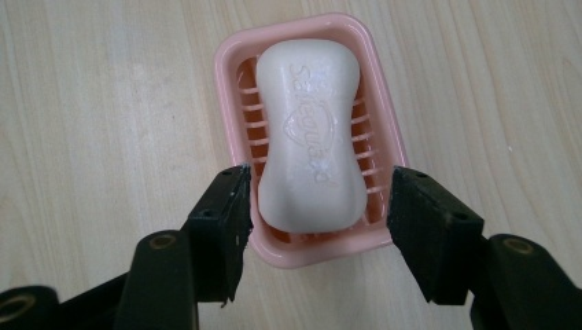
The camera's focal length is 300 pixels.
Input: Determine whether the pink soap dish is narrower than 7 in. Write 1 for yes and 0 for no.
Output: 1
Input: What length does the pink soap dish have?
Output: 4.7 in
Input: Camera-to-white soap bar range?
Output: 5.1 in
